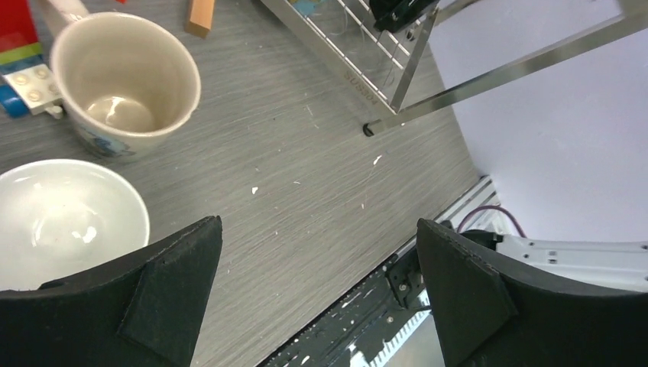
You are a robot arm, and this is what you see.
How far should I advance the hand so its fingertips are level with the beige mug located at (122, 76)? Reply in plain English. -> 19.2 centimeters or so.
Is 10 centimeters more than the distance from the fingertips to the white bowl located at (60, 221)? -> no
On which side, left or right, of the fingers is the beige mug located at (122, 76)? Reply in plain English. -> Left, that's it.
